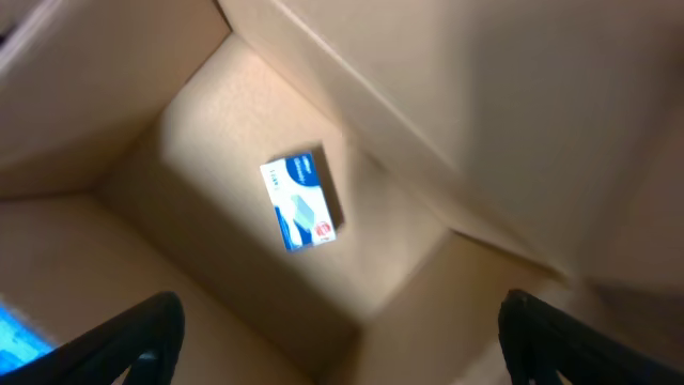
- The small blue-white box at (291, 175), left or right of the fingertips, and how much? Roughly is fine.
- 0.03 metres to the left.
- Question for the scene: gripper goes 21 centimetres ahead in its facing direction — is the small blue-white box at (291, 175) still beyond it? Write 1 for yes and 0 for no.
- 0
